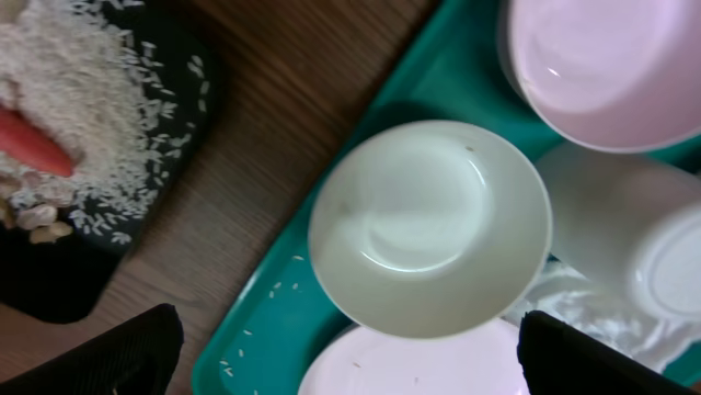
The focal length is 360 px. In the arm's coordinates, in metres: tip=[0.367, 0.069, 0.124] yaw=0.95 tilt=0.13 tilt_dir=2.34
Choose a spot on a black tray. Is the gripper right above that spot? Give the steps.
Black tray: at (55, 274)
Going straight down, the gripper lands at: (345, 194)
Gap right in the image: about -0.182 m
Gap up in the image: about -0.056 m
Image right, in the arm's axes = (cos(yaw), sin(yaw)) = (cos(0.95), sin(0.95)) = (0.582, 0.813)
Image up, in the arm's axes = (-sin(yaw), cos(yaw)) = (-0.813, 0.582)
Move = gap right * image right + gap up * image up = -0.182 * (0.582, 0.813) + (-0.056) * (-0.813, 0.582) = (-0.060, -0.181) m
Goal = tip + move = (0.367, 0.069) + (-0.060, -0.181) = (0.307, -0.112) m
Distance to move = sqrt((-0.060)^2 + (-0.181)^2) = 0.191 m
Lined up (within 0.02 m)? 0.191 >= 0.02, so no
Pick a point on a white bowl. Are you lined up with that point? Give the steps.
White bowl: at (432, 225)
Going straight down, the gripper lands at: (345, 194)
Gap right in the image: about 0.053 m
Gap up in the image: about -0.023 m
Image right, in the arm's axes = (cos(yaw), sin(yaw)) = (cos(0.95), sin(0.95)) = (0.582, 0.813)
Image up, in the arm's axes = (-sin(yaw), cos(yaw)) = (-0.813, 0.582)
Move = gap right * image right + gap up * image up = 0.053 * (0.582, 0.813) + (-0.023) * (-0.813, 0.582) = (0.050, 0.030) m
Goal = tip + move = (0.367, 0.069) + (0.050, 0.030) = (0.417, 0.099) m
Distance to move = sqrt(0.050^2 + 0.030^2) = 0.058 m
Lined up (within 0.02 m)? 0.058 >= 0.02, so no
